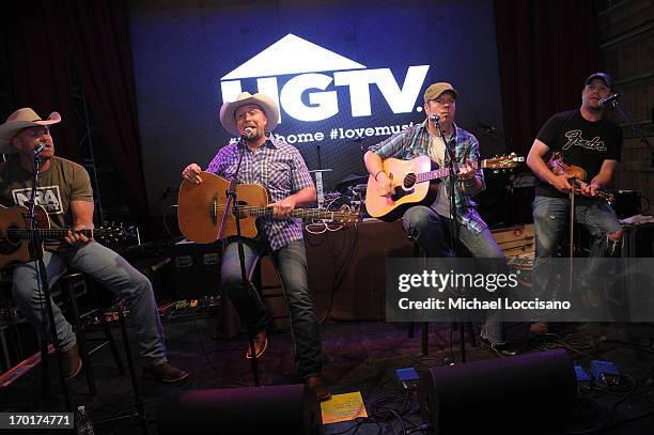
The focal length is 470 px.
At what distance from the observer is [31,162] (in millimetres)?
3648

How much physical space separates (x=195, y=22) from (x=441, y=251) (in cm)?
523

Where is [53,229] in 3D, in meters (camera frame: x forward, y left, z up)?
(3.39, 1.95, -0.08)

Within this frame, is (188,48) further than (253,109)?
Yes

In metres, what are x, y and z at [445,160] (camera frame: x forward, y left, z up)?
(3.71, -0.92, 0.44)

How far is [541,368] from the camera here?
2264 mm

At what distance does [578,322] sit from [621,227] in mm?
875

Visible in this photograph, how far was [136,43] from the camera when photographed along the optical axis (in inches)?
270

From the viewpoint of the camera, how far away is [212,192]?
11.8 feet

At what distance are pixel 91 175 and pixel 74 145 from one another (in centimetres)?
49

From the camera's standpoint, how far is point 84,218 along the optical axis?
3.55 meters

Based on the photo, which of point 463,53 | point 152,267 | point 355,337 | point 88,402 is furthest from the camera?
point 463,53

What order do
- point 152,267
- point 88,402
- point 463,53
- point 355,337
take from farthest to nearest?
point 463,53 → point 152,267 → point 355,337 → point 88,402

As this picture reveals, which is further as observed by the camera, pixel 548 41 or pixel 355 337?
pixel 548 41

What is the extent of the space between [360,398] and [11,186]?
3.02 meters

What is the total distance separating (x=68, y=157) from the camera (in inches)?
261

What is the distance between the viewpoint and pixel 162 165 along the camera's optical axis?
23.2ft

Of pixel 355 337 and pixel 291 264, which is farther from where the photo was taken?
pixel 355 337

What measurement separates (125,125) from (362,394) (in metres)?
5.46

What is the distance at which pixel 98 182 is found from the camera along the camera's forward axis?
277 inches

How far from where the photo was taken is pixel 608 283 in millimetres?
4258

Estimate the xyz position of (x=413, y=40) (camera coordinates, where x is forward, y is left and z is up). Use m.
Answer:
(6.79, -1.23, 2.54)

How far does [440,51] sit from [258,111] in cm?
417
